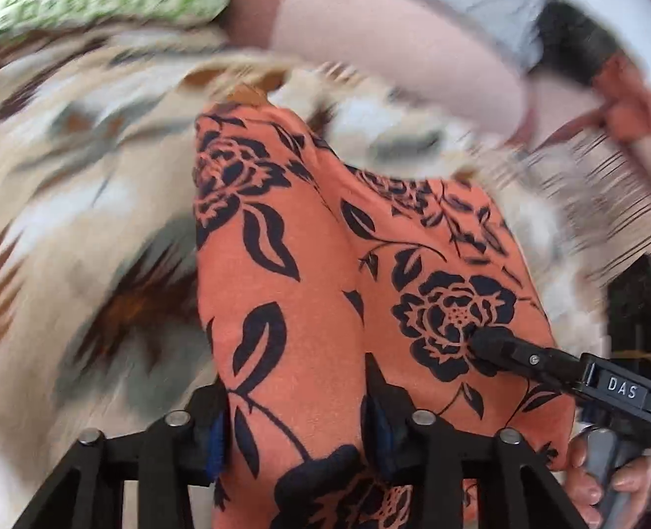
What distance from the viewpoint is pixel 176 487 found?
0.152 ft

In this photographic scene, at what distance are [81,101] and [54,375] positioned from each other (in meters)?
0.283

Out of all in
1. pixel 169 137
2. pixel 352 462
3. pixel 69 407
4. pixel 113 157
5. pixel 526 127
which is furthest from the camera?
pixel 526 127

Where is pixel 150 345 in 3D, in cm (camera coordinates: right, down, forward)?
(-9.9, 4.6, 14.8)

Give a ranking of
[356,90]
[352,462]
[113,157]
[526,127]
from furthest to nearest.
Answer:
[526,127], [356,90], [113,157], [352,462]

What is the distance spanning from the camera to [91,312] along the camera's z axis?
0.139 m

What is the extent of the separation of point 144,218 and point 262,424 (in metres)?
0.177

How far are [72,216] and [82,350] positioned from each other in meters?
0.101

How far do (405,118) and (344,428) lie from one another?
472 millimetres

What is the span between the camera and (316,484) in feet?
0.215

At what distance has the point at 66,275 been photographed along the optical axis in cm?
14.1

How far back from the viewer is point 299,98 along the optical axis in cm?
34.7

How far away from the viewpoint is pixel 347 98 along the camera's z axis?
39.4cm

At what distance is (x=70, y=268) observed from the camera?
14.4cm

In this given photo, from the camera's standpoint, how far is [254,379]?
0.082 metres

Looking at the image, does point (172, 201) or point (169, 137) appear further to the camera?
point (169, 137)

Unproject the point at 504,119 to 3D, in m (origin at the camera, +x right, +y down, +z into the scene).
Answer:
(0.452, -0.363, 0.597)

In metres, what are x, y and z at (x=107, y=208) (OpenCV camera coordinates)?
(-0.157, -0.044, 0.177)

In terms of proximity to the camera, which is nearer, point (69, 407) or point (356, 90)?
point (69, 407)

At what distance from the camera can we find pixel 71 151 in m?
0.183

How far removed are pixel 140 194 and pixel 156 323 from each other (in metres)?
0.105

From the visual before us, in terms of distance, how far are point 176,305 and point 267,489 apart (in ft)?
0.438

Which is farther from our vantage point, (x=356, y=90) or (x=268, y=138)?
(x=356, y=90)
